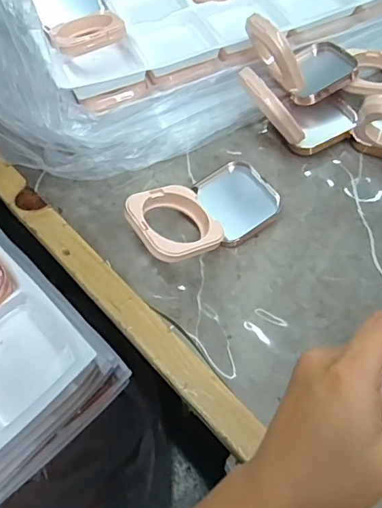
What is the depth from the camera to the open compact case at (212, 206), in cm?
45.9
